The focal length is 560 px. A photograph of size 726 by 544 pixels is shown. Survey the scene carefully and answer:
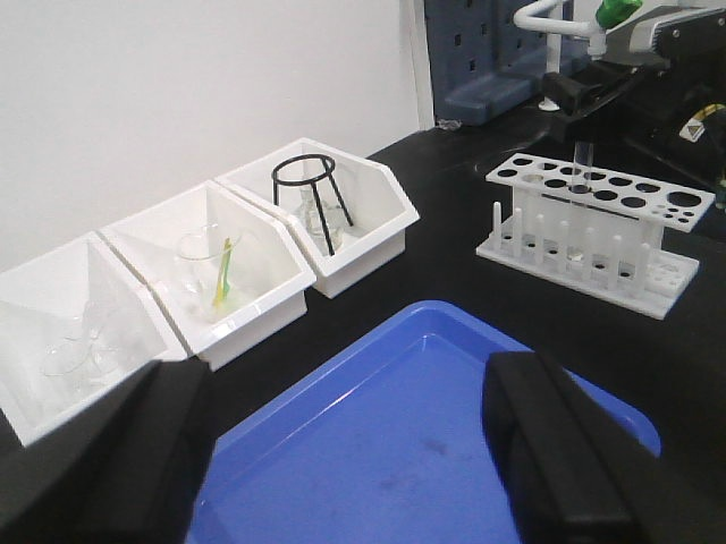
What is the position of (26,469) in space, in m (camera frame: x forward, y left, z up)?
(0.080, 0.046, -0.031)

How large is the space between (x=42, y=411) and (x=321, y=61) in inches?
24.33

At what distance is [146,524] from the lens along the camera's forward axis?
0.269 ft

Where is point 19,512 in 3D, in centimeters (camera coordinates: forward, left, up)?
(6.9, 4.0, -3.2)

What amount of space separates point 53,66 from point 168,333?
356 mm

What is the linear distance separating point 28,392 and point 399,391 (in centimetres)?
35.4

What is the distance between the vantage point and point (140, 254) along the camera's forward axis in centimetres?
71.2

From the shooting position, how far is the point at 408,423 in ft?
1.669

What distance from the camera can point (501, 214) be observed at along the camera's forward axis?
0.770 metres

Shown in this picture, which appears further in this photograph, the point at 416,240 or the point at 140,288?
the point at 416,240

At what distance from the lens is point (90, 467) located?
87 millimetres

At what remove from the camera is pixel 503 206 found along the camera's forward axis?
78.9 cm

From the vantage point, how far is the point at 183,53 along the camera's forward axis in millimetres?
744

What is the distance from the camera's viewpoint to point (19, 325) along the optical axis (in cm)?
64.3

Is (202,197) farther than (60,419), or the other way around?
(202,197)

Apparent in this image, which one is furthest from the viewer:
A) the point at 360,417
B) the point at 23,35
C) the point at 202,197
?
the point at 202,197

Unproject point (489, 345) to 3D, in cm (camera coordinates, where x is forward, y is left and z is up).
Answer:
(54.1, -13.4, -9.3)

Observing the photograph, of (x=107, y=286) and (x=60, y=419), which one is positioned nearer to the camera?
(x=60, y=419)

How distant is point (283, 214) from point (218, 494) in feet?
0.976

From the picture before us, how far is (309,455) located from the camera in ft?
1.641

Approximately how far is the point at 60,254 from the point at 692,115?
0.650 m

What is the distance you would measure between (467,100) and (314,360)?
24.30 inches

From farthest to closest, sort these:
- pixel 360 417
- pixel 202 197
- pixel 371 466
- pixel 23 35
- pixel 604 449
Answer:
pixel 202 197 → pixel 23 35 → pixel 360 417 → pixel 371 466 → pixel 604 449
